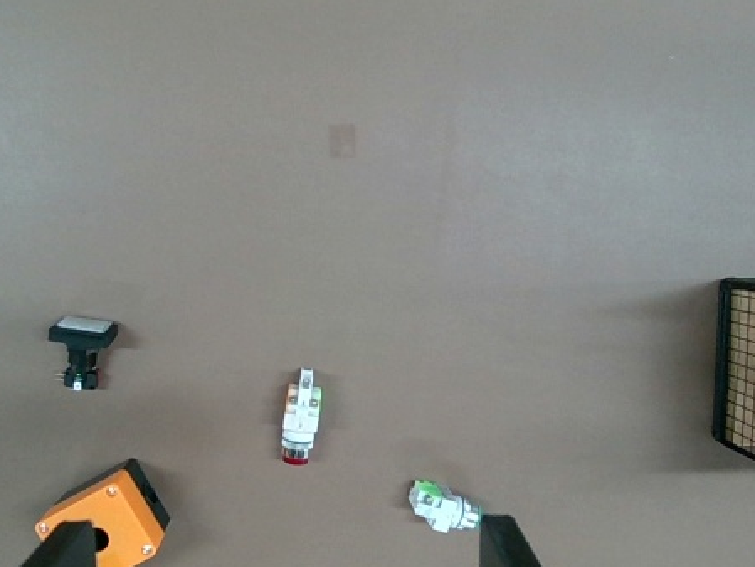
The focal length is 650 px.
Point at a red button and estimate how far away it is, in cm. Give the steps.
Location: (300, 414)
Edges: (295, 463), (308, 369)
Span in pixels = √((308 − 295)² + (463 − 369)²) = 95 px
Physical span ≈ 8.3 cm
Depth = focal length × physical span ÷ span in pixels = 650 × 8.3 ÷ 95 = 56.8 cm
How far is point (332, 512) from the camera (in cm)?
61.1
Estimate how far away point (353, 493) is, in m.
0.610
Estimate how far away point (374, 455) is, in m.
0.608
